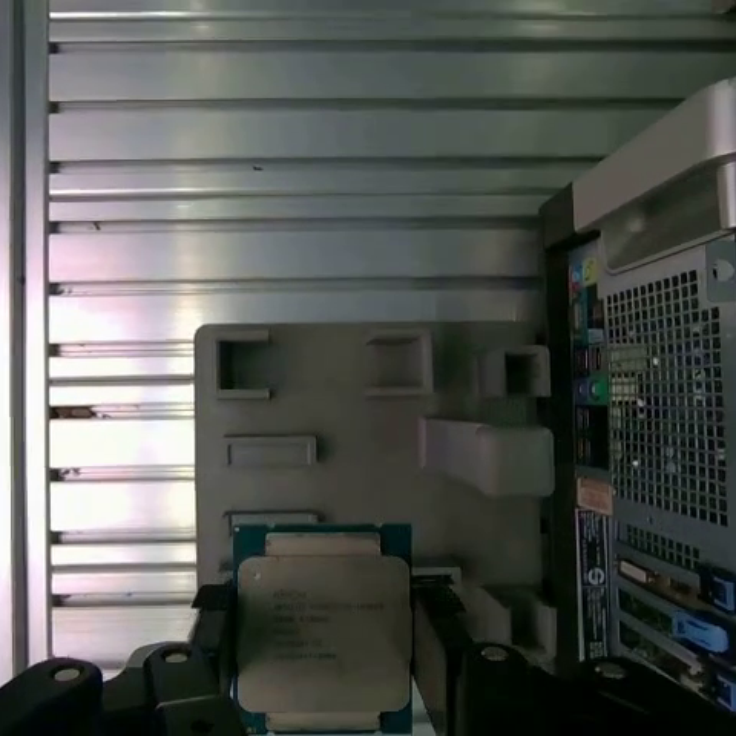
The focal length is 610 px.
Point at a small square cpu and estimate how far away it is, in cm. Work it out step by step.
Position in the image: (324, 591)
Endpoints: (238, 628), (410, 628)
Apparent span = 410 − 238 = 172 px
Actual span ≈ 4.0 cm
Distance = focal length × actual span ÷ apparent span = 610 × 4.0 ÷ 172 = 14.2 cm
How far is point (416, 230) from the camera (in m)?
0.39
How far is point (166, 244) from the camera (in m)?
0.39
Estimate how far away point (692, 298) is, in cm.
26.5
